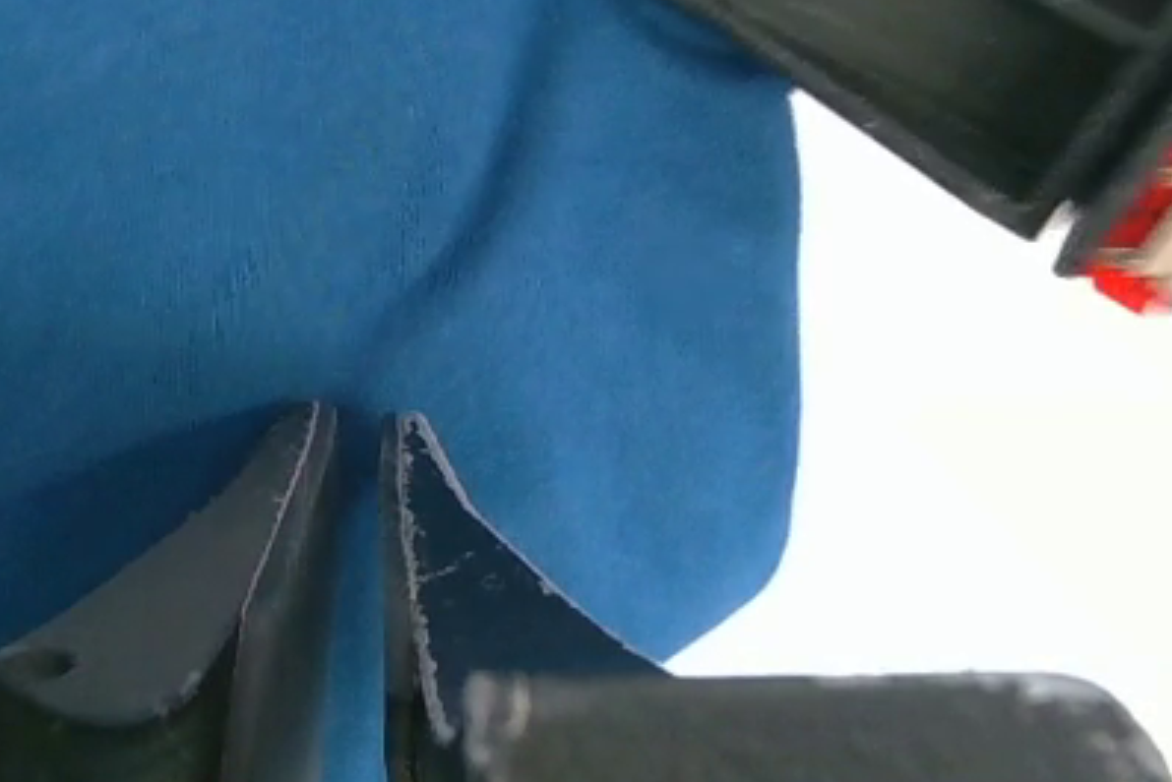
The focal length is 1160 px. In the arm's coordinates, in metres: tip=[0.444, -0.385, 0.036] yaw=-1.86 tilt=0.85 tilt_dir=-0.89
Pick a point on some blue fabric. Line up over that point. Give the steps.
Blue fabric: at (30, 45)
Spot straight below the gripper: (350, 425)
Offset right in the picture ≈ -0.039 m
Offset up in the picture ≈ 0.049 m
Picture right, in the arm's axes = (cos(yaw), sin(yaw)) = (cos(-1.86), sin(-1.86)) = (-0.285, -0.958)
Picture up, in the arm's axes = (-sin(yaw), cos(yaw)) = (0.958, -0.285)
Move = offset right × picture right + offset up × picture up = -0.039 × (-0.285, -0.958) + 0.049 × (0.958, -0.285) = (0.058, 0.023) m
Target = tip + move = (0.444, -0.385) + (0.058, 0.023) = (0.502, -0.362) m
Distance to move = √(0.058² + 0.023²) = 0.062 m
Lined up before moving (within 0.02 m)? 0.062 ≥ 0.02, so no
